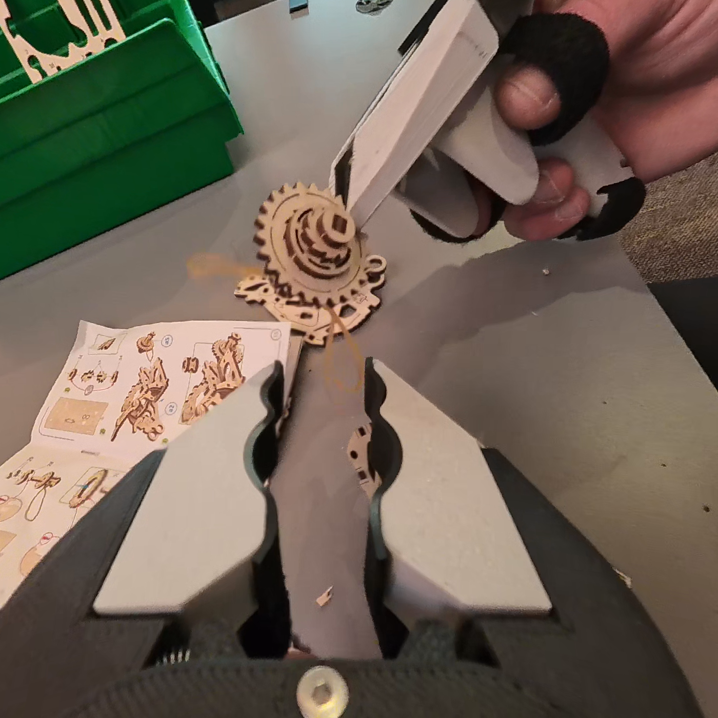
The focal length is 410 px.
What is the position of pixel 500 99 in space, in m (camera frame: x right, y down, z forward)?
(0.042, -0.079, 0.145)

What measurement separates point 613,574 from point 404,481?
0.122ft

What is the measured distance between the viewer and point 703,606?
0.157m

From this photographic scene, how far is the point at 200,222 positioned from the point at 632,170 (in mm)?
269

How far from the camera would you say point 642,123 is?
0.198m

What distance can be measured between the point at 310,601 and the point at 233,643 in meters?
0.141

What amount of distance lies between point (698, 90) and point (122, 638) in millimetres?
257

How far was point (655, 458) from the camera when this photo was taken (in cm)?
18.7

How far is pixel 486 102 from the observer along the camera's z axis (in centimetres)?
14.4

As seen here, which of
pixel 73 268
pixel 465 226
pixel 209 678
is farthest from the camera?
pixel 73 268

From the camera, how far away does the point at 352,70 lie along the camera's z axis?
1.265ft

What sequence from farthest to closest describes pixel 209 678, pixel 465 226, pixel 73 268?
pixel 73 268, pixel 465 226, pixel 209 678

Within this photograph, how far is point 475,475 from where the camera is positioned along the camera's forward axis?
0.086 m

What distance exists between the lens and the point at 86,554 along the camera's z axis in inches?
2.46

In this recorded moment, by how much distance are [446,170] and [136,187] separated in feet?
0.829

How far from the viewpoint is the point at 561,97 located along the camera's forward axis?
14.2 centimetres

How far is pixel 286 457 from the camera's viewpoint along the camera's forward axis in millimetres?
211

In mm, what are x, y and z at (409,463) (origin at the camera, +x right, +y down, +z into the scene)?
(10, 23, 88)

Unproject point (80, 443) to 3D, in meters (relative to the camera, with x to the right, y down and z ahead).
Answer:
(-0.168, 0.052, 0.229)

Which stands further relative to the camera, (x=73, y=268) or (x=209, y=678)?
(x=73, y=268)

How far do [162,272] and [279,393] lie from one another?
0.224 metres
